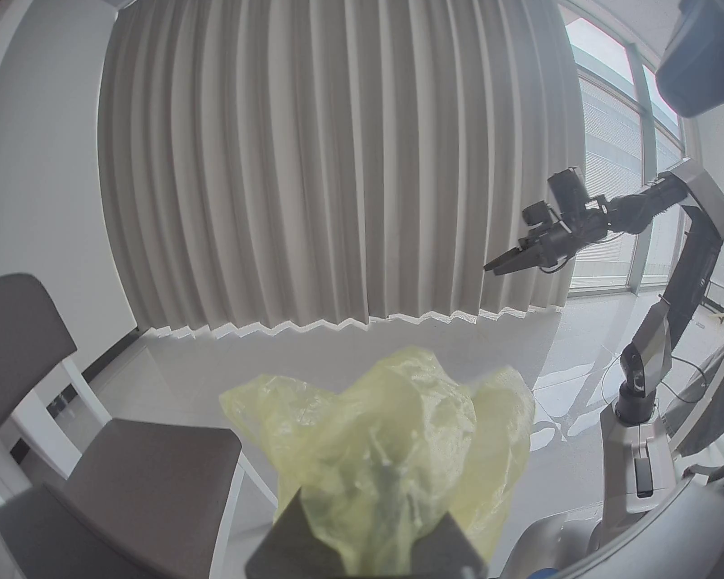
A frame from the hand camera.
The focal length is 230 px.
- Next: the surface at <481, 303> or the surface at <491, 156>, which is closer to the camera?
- The surface at <491, 156> sits closer.
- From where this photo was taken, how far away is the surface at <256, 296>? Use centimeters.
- It's 146 cm away.
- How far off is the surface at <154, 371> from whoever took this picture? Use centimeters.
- Looks like 109 cm.
